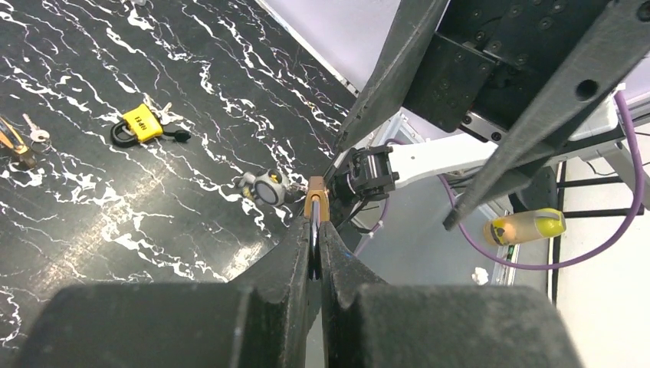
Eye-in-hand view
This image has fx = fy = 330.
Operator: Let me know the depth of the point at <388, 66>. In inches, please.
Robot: 6.6 in
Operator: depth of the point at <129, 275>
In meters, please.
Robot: 0.437 m
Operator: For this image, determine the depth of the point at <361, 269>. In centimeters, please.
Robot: 8.8 cm
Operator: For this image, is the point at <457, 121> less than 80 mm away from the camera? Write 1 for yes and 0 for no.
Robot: 0
